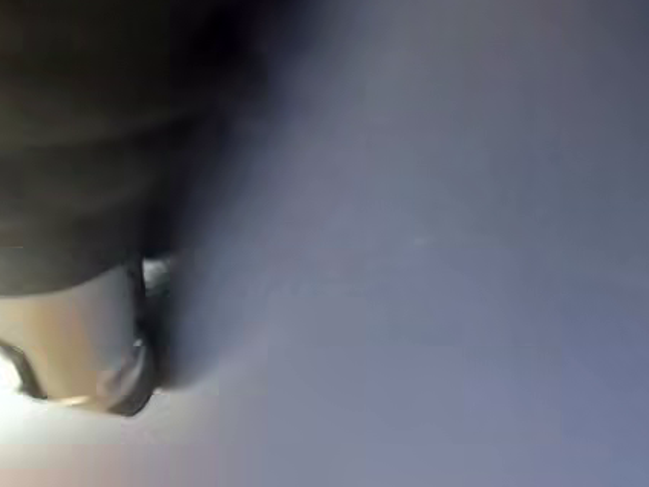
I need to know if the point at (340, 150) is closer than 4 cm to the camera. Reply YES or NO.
NO.
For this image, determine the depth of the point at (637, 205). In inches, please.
1.8 in.
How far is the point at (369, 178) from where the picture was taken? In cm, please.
6.0 cm.
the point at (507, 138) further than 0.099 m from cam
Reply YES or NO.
NO.
